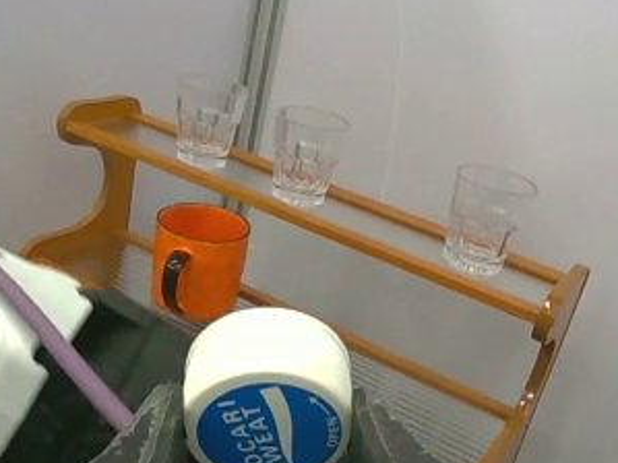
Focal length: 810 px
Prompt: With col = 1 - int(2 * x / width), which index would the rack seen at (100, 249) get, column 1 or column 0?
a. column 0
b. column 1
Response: b

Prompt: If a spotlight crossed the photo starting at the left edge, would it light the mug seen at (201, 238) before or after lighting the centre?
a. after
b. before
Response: b

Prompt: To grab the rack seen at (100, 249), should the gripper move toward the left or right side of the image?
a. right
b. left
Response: b

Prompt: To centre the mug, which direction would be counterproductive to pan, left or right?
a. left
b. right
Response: b

